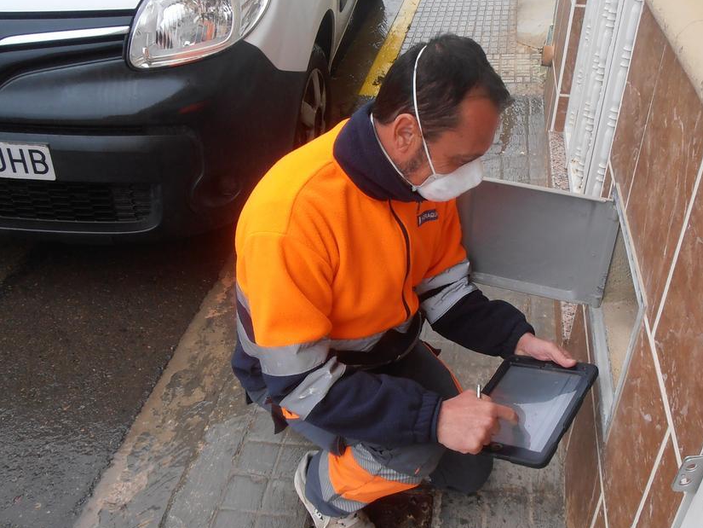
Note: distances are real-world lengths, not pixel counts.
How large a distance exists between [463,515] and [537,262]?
0.79 meters

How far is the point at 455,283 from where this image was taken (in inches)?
81.2

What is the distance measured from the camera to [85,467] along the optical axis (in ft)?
7.97

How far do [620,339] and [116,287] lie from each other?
7.13 feet

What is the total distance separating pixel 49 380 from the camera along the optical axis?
2.75m

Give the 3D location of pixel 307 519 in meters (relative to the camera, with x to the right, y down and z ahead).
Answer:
(-0.13, 0.75, 2.18)

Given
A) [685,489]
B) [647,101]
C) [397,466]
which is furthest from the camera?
[397,466]

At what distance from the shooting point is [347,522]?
2.03m

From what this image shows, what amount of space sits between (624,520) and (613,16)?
62.5 inches

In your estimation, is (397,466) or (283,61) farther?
(283,61)

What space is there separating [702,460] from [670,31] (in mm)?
787

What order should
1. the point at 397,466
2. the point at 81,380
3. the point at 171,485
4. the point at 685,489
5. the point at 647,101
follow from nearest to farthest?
the point at 685,489 < the point at 647,101 < the point at 397,466 < the point at 171,485 < the point at 81,380

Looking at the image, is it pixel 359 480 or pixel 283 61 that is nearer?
pixel 359 480

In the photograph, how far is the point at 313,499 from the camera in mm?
2090

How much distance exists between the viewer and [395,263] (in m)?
1.82

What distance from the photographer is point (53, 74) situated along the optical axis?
253 cm

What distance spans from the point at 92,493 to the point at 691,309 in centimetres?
192

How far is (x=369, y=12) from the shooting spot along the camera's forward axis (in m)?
6.13

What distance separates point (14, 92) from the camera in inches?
99.9

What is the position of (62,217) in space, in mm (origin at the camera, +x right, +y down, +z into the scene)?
(-1087, -174, 2822)

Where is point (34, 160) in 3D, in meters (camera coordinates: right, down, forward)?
(-1.10, -0.36, 2.61)

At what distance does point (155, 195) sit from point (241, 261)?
112 centimetres

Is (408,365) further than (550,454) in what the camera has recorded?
Yes
